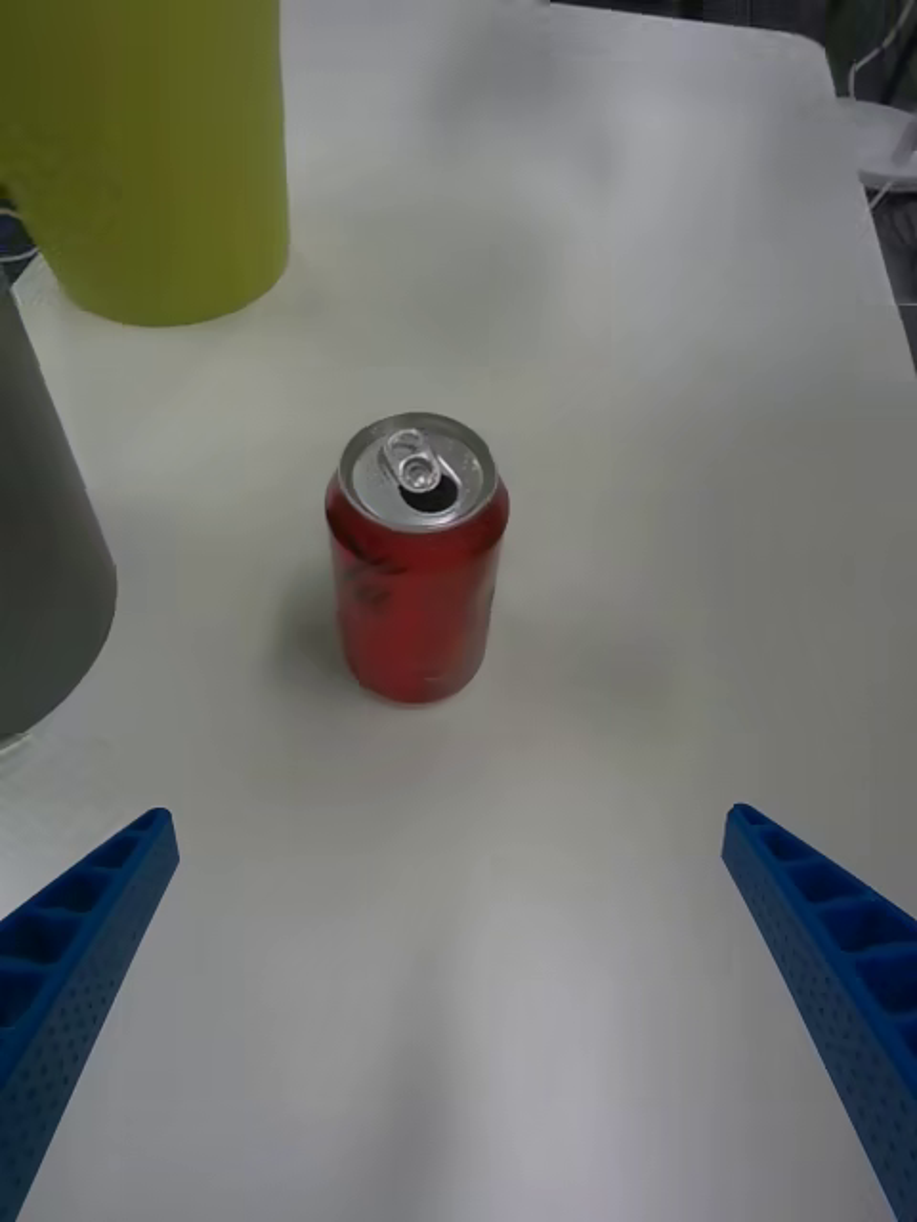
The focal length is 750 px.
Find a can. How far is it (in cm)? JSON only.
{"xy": [419, 527], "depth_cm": 24.8}
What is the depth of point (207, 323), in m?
0.490
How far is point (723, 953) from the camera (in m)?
0.298
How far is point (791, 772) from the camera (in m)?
0.341
